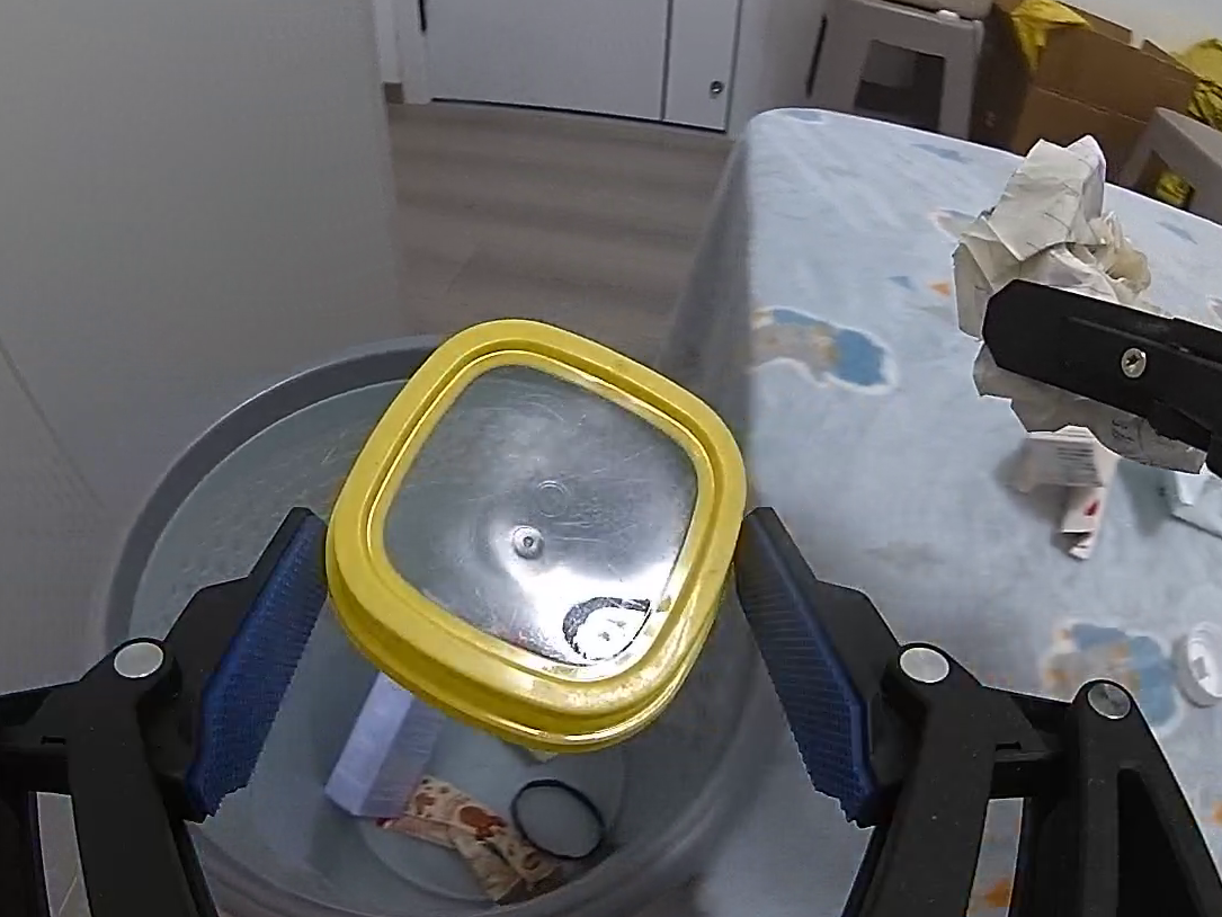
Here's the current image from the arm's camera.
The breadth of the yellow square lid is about 6cm.
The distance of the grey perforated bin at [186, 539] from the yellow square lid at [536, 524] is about 23cm.
